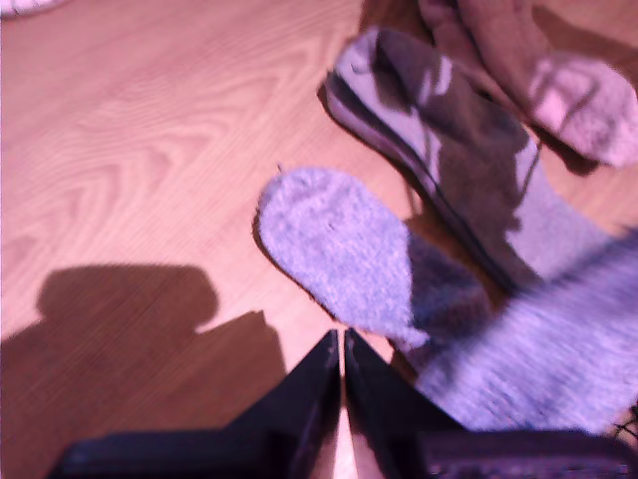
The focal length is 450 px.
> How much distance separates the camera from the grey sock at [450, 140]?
approximately 12 inches
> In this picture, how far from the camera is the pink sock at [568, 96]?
approximately 14 inches
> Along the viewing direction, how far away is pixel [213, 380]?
approximately 10 inches
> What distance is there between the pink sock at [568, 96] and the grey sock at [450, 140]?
approximately 5 inches
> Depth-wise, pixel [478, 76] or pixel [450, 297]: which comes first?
pixel [450, 297]
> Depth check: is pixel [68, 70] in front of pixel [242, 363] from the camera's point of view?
no
